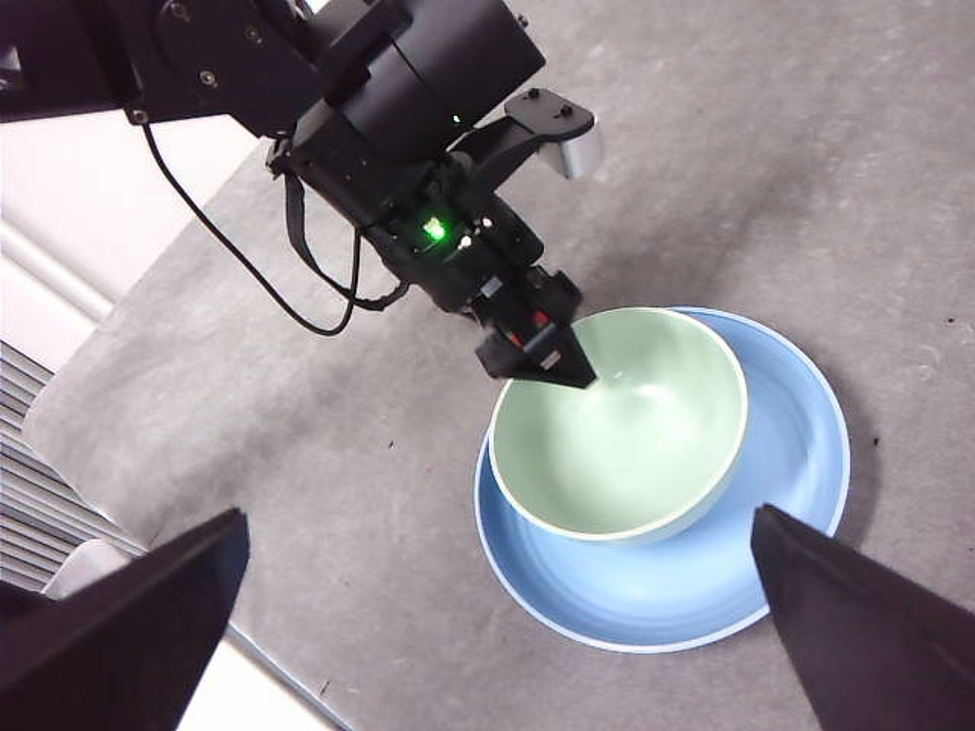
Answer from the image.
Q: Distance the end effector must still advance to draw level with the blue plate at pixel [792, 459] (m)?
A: Roughly 0.207 meters
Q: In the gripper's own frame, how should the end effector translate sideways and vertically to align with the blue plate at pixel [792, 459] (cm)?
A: 15.0 centimeters to the right, then 10.1 centimeters down
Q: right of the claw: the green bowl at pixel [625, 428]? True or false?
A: True
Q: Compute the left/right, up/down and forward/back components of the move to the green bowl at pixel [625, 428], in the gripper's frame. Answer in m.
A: 0.073 meters to the right, then 0.107 meters down, then 0.253 meters forward
